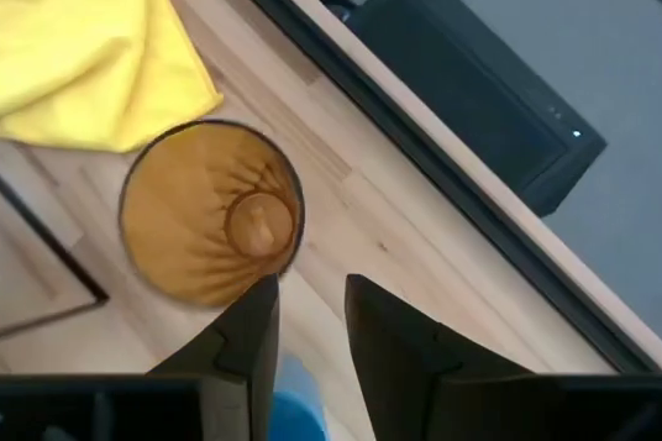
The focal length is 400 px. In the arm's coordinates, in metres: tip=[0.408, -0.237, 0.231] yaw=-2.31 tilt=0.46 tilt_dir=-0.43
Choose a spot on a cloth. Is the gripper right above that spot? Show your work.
Cloth: pixel (78, 74)
Going straight down, the gripper lands at: (333, 264)
Gap right in the picture: about -0.222 m
Gap up in the picture: about 0.165 m
Picture right, in the arm's axes = (cos(yaw), sin(yaw)) = (cos(-2.31), sin(-2.31)) = (-0.674, -0.739)
Picture up, in the arm's axes = (-sin(yaw), cos(yaw)) = (0.739, -0.674)
Move = gap right * picture right + gap up * picture up = -0.222 * (-0.674, -0.739) + 0.165 * (0.739, -0.674) = (0.272, 0.053) m
Target = tip + move = (0.408, -0.237) + (0.272, 0.053) = (0.680, -0.184) m
Distance to move = sqrt(0.272^2 + 0.053^2) = 0.277 m
Lined up (within 0.02 m)? 0.277 >= 0.02, so no
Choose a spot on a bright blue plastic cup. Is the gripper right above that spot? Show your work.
Bright blue plastic cup: pixel (300, 403)
Going straight down, the gripper lands at: (333, 264)
Gap right in the picture: about -0.017 m
Gap up in the picture: about -0.078 m
Picture right, in the arm's axes = (cos(yaw), sin(yaw)) = (cos(-2.31), sin(-2.31)) = (-0.674, -0.739)
Picture up, in the arm's axes = (-sin(yaw), cos(yaw)) = (0.739, -0.674)
Move = gap right * picture right + gap up * picture up = -0.017 * (-0.674, -0.739) + (-0.078) * (0.739, -0.674) = (-0.046, 0.065) m
Target = tip + move = (0.408, -0.237) + (-0.046, 0.065) = (0.362, -0.172) m
Distance to move = sqrt((-0.046)^2 + 0.065^2) = 0.080 m
Lined up (within 0.02 m)? 0.080 >= 0.02, so no
